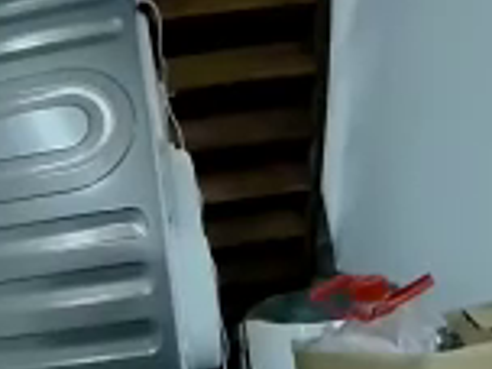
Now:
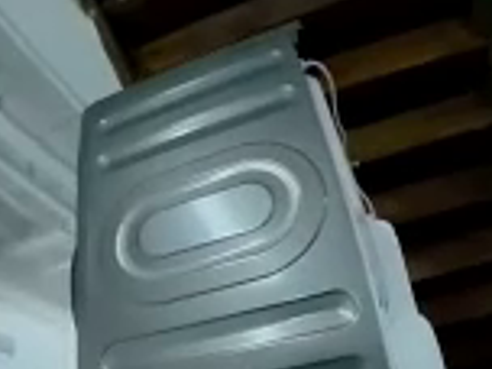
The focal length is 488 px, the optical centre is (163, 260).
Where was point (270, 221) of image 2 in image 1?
[85, 141]
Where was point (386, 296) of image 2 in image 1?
[175, 214]
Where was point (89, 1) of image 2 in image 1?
out of view
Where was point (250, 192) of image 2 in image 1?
[71, 113]
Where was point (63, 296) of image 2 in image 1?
out of view
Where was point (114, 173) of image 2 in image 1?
out of view
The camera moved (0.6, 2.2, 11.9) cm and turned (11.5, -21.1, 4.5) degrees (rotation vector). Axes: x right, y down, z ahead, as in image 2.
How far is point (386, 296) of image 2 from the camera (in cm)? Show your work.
Match in image 1: (175, 214)
Lens distortion: too large to triangulate
Depth by eye ≈ 65.6 cm
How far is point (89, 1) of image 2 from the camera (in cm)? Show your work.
Match in image 1: out of view, so can't triangulate
Depth by eye ≈ 148.7 cm
